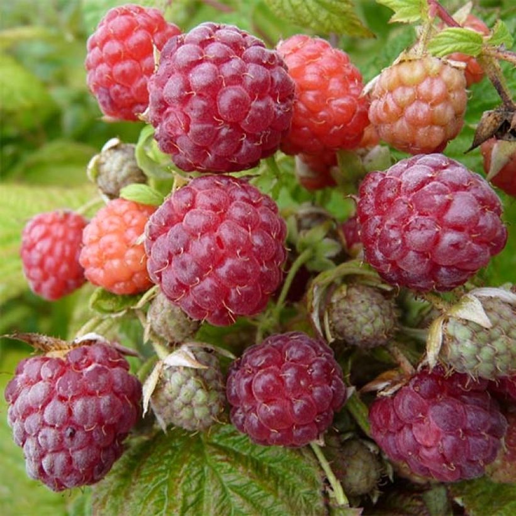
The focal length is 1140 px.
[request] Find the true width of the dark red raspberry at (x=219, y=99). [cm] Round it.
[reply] About 2 centimeters, judging by the image.
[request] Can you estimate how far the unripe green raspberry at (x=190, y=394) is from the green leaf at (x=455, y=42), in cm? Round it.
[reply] Just about 6 centimeters.
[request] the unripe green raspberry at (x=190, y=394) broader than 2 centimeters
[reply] nope
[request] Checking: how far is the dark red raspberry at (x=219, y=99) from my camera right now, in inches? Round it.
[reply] Close to 6 inches.
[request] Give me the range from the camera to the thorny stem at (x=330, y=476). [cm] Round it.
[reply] Depth: 16 centimeters.
